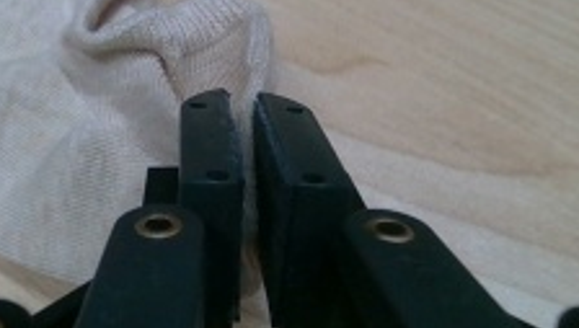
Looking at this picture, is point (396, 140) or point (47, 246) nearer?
point (47, 246)

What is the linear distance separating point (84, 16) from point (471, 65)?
9.9 cm

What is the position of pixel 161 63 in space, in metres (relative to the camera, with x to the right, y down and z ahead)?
(-0.025, -0.020, 0.108)

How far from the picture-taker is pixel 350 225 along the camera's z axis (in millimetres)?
74

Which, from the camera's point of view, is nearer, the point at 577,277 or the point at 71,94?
the point at 71,94

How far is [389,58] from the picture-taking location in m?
0.150

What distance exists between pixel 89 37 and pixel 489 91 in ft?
0.327

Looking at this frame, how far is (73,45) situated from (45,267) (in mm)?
48

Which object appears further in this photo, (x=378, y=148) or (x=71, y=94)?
(x=378, y=148)

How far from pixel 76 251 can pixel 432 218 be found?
0.078 meters

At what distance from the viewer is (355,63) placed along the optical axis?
148 mm

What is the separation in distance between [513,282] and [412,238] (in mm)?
65

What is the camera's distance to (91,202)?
9.6 cm

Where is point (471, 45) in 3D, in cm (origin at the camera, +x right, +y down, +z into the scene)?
(4.8, -3.2, 15.7)

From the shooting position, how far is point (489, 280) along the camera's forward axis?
0.418 feet

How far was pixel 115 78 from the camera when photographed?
10.7 centimetres

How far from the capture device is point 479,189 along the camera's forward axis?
0.449ft

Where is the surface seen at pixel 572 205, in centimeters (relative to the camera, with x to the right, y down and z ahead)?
(6.2, 0.9, 13.9)

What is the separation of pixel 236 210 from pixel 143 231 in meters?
0.014

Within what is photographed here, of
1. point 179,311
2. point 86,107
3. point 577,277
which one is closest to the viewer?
point 179,311

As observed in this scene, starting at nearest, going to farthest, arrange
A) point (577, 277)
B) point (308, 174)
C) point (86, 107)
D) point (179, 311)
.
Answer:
point (179, 311) < point (308, 174) < point (86, 107) < point (577, 277)

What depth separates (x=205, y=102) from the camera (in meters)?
0.096

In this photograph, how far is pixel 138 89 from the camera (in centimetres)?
10.5
